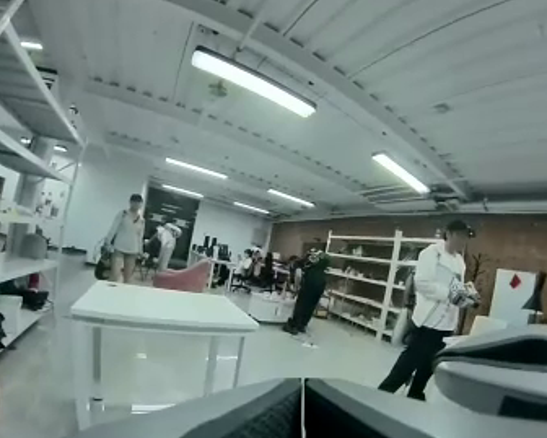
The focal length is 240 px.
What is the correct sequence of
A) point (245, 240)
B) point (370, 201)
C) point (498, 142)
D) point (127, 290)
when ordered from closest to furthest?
point (127, 290)
point (498, 142)
point (370, 201)
point (245, 240)

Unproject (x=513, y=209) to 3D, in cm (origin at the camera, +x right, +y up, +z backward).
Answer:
(359.5, 28.5, -274.1)

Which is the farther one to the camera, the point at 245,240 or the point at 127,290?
the point at 245,240

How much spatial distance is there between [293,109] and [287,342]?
111.31 inches

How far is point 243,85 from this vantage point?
7.161 feet

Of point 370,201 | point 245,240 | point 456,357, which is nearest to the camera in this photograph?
point 456,357

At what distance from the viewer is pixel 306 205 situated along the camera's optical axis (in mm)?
5759

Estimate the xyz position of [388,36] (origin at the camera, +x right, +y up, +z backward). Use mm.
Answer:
(879, 1517, -1667)

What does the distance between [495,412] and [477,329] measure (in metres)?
3.67

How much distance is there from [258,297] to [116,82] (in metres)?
3.86

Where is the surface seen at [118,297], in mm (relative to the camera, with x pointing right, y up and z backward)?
(-788, -367, -1091)

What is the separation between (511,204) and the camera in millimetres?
2743

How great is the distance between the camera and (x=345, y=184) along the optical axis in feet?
15.54

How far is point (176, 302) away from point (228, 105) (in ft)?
9.36

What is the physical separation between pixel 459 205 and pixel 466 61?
8.767 ft

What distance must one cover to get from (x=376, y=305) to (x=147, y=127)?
213.72 inches

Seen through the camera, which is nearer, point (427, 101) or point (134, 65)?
point (427, 101)

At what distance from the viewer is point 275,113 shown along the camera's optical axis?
3233mm

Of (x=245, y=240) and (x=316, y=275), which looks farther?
(x=245, y=240)

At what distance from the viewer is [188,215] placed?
5610 millimetres

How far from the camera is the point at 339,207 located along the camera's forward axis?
567.5cm

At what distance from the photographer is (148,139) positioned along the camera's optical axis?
4.90m

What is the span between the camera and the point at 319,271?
3291mm
